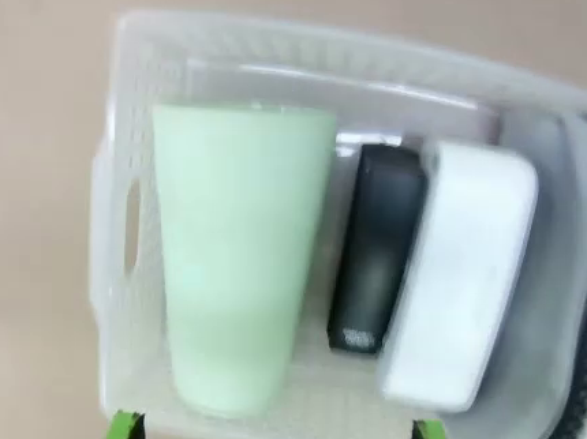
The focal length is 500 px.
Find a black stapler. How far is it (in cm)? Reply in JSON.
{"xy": [378, 251], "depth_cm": 22.8}
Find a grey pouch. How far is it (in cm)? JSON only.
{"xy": [554, 267], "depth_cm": 19.9}
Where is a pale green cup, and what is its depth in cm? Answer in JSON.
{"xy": [236, 251], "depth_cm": 19.8}
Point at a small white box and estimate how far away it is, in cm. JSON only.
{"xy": [464, 273], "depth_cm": 21.4}
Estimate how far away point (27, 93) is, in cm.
29.8
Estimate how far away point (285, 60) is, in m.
0.25
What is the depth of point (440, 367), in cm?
23.4
